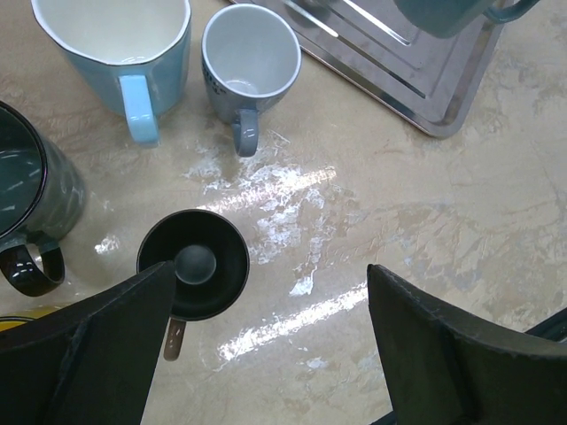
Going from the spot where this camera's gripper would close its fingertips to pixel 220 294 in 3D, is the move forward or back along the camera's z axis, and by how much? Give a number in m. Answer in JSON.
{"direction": "forward", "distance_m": 0.096}

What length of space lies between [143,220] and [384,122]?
0.825 feet

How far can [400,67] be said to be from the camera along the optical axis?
370mm

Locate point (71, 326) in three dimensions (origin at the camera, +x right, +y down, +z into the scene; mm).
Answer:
(-52, 26, 81)

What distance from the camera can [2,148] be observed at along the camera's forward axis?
0.812ft

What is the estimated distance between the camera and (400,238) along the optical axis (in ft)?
1.133

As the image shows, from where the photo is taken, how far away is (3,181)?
0.832 ft

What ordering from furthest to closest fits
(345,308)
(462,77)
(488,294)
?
(462,77) → (488,294) → (345,308)

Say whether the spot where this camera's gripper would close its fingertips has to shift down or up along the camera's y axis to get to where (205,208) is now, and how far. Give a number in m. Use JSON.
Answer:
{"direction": "up", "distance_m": 0.030}

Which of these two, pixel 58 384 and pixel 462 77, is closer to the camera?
pixel 58 384

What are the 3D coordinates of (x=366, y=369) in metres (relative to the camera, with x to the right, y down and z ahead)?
(0.072, 0.143, 0.318)

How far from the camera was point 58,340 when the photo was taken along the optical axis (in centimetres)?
7.3

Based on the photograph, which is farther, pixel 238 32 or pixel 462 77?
pixel 462 77

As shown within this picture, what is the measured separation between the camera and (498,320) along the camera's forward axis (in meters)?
0.363

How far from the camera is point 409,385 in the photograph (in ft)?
0.323

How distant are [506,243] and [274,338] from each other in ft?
0.905

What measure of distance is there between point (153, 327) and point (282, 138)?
23.5 cm

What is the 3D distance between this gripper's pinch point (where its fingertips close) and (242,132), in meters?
0.130

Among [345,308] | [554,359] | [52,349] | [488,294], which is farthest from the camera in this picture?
[488,294]

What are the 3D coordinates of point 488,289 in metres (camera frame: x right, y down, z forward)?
(0.213, 0.080, 0.365)

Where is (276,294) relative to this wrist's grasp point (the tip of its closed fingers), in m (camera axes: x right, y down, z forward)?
(-0.003, 0.045, 0.158)

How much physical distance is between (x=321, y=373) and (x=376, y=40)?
1.115 feet

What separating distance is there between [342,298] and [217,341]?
118 mm

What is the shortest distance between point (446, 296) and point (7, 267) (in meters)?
0.359

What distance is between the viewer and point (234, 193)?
0.307 metres

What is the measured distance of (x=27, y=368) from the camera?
65 millimetres

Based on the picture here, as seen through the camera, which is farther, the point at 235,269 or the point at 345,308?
the point at 345,308
